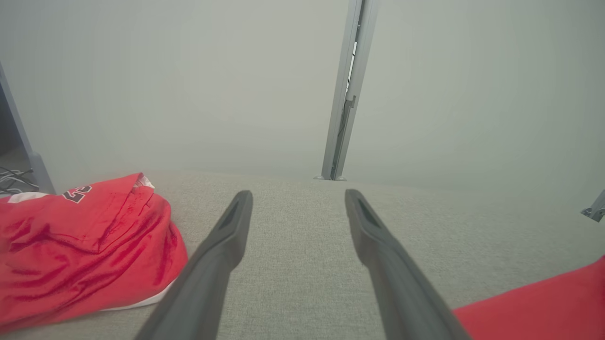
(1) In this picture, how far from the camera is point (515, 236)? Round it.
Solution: about 35 cm
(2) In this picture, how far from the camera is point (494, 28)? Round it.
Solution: about 61 cm
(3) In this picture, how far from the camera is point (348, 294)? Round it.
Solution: about 23 cm
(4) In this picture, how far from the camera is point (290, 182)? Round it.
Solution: about 45 cm
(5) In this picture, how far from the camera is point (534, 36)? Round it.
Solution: about 61 cm
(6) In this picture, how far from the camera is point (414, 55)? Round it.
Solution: about 64 cm
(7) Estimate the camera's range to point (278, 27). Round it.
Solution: about 59 cm
